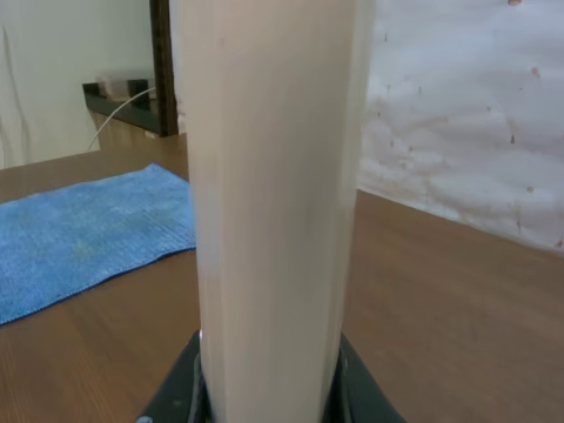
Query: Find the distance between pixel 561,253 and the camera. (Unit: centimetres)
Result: About 42.6 cm.
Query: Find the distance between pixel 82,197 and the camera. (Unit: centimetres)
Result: About 56.7 cm.
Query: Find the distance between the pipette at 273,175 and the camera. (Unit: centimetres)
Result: About 5.7 cm.
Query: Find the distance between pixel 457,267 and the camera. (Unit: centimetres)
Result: About 40.8 cm.
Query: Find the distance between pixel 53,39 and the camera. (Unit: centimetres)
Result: About 129.3 cm.
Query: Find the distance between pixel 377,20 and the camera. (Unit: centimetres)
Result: About 52.1 cm.
